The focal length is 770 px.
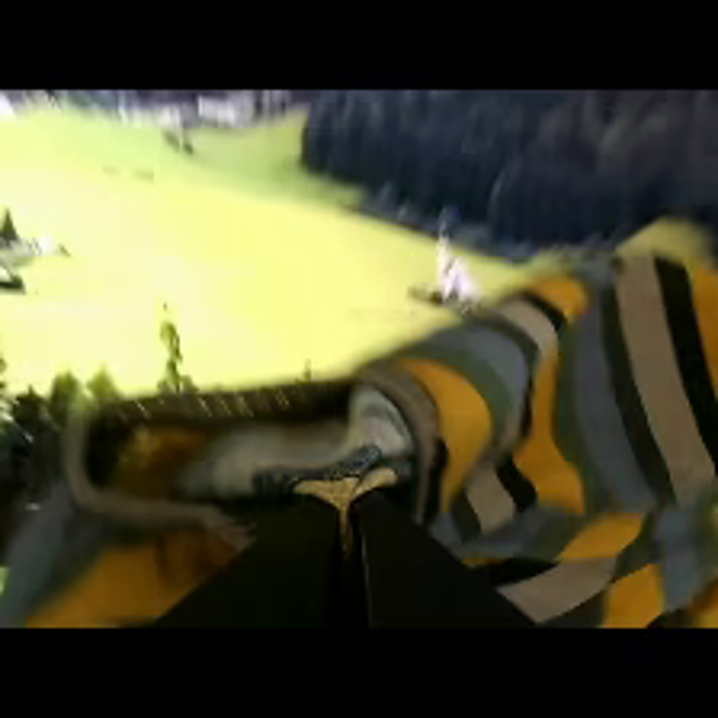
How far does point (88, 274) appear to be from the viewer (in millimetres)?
349

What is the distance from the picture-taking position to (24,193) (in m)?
0.339

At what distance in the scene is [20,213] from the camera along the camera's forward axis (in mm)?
338

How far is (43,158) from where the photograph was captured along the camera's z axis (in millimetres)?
342

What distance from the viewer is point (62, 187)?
1.135 feet

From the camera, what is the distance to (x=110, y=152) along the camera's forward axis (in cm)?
35.5

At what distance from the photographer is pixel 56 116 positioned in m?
0.343

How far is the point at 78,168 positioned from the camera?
349 mm
